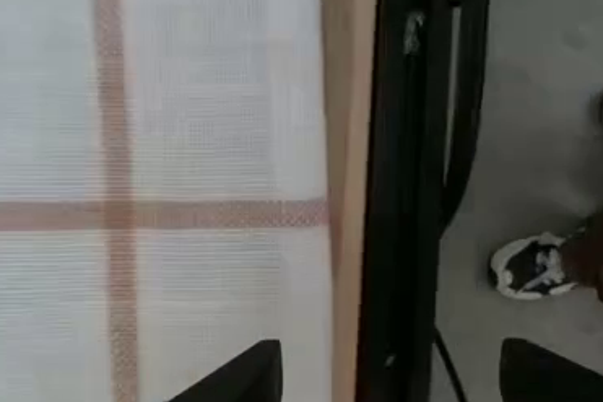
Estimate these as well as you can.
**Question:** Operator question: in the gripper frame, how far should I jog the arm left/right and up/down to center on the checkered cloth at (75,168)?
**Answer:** It's 7.2 cm left and 3.8 cm up.

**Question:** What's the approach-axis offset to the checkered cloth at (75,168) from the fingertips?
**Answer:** Something like 2.3 cm.

